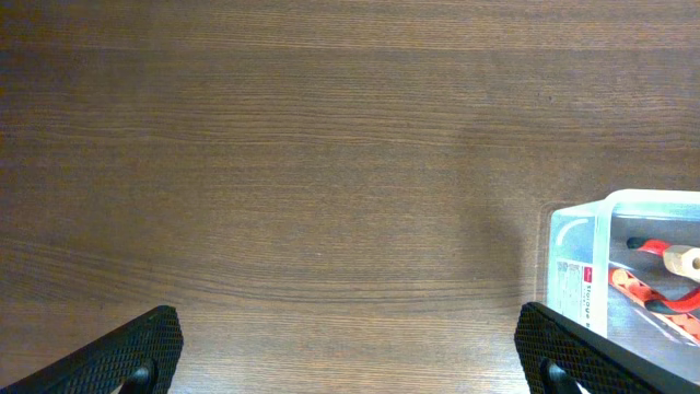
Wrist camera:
Compute the lateral displacement of the orange socket rail at <623, 280> from the center of the fingertips. Answer in metres. Answer: The sideways correction needed to align the end effector with the orange socket rail at <623, 280> is 0.256 meters right.
Please report the distance between the lens and the orange socket rail at <623, 280>. Answer in metres. Answer: The camera sees the orange socket rail at <623, 280> at a depth of 0.331 meters.
